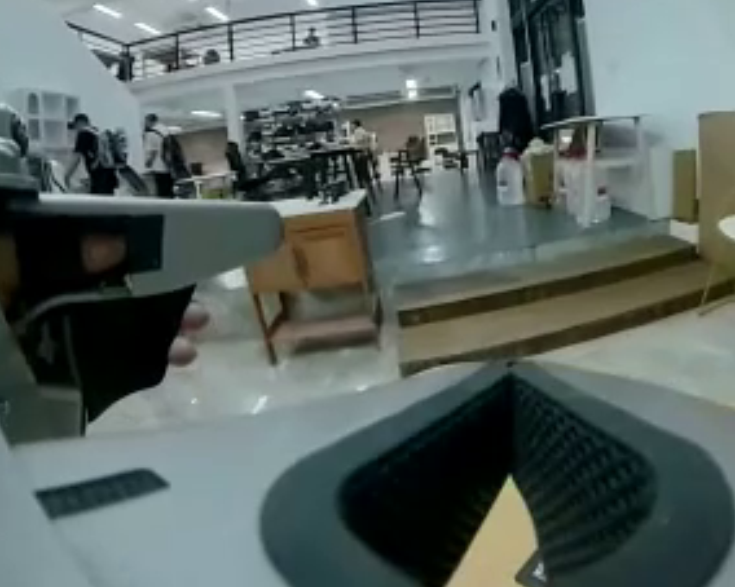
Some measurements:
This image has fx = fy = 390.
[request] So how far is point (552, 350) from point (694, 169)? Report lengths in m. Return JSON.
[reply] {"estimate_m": 1.50}
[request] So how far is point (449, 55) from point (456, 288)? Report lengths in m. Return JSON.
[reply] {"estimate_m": 3.25}
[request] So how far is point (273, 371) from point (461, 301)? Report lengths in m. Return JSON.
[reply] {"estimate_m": 1.04}
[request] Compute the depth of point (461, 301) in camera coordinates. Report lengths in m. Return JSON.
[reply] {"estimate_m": 2.01}
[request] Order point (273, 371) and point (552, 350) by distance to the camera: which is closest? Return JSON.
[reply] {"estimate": "point (552, 350)"}
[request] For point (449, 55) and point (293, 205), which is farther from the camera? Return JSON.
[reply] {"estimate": "point (449, 55)"}
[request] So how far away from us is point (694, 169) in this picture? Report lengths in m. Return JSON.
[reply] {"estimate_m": 1.75}
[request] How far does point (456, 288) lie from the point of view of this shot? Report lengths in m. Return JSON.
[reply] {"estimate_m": 2.14}
